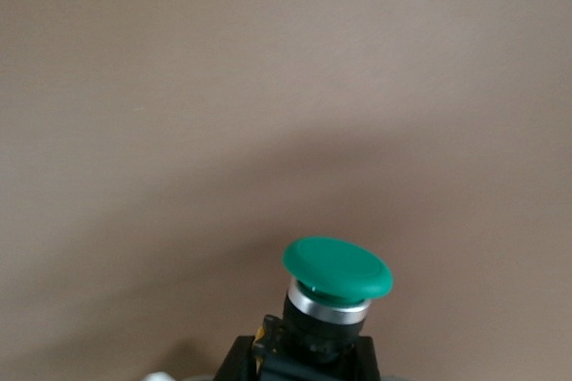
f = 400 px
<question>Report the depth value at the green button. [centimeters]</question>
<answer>13.3 centimetres</answer>
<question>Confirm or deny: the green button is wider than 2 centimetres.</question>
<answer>yes</answer>
